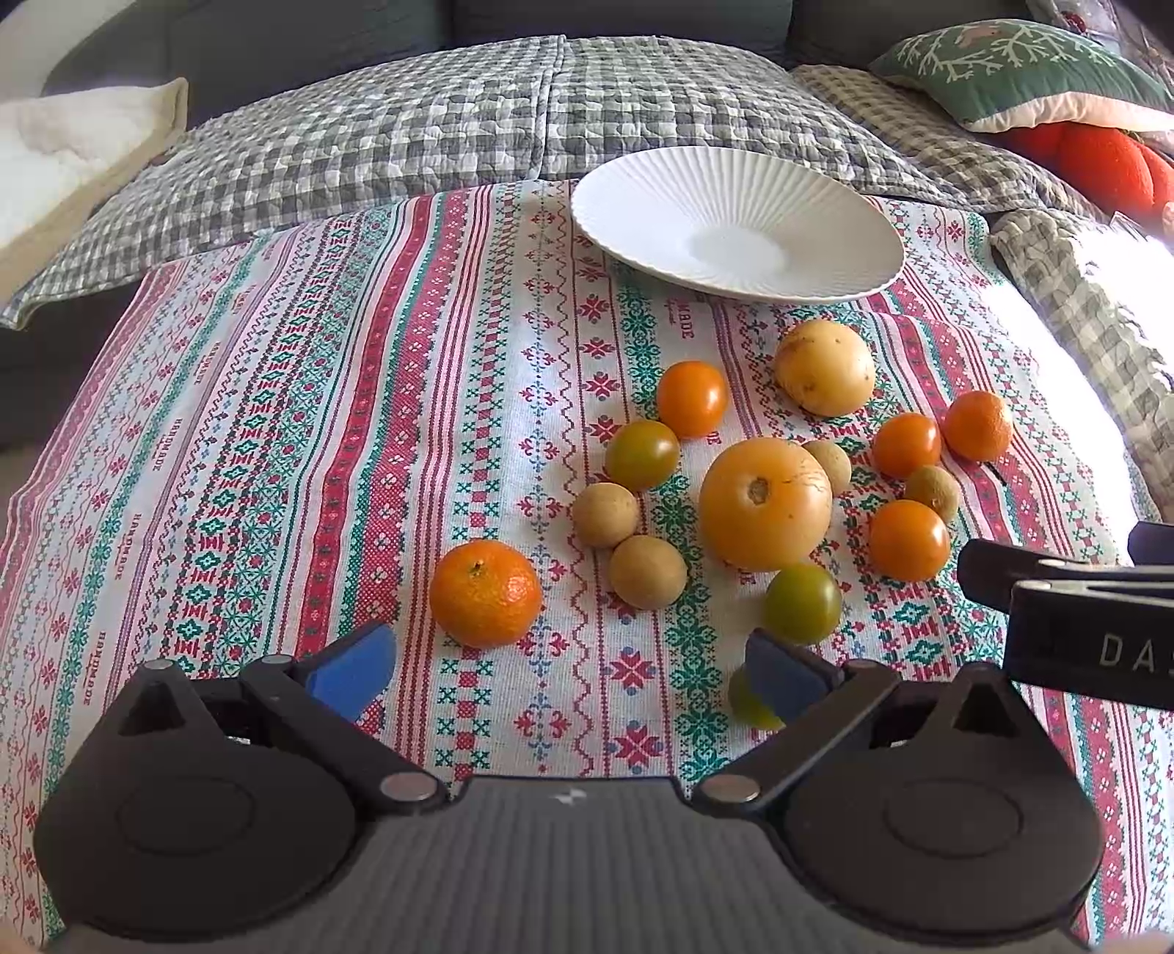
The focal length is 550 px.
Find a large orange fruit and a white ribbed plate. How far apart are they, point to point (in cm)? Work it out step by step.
Large orange fruit: pixel (486, 591), depth: about 17.4 cm
White ribbed plate: pixel (715, 220), depth: about 33.9 cm
Offset across the image: about 26.0 cm
Depth offset = 33.9 - 17.4 = 16.5 cm
Total distance = sqrt(offset across the image^2 + depth offset^2) = sqrt(26.0^2 + 16.5^2) = 30.8 cm
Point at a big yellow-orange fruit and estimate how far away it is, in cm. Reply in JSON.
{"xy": [764, 508], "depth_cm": 18.2}
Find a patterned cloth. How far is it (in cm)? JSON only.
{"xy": [312, 409], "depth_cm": 26.8}
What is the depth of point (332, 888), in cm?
4.1
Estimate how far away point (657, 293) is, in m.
0.286
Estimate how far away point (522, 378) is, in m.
0.260
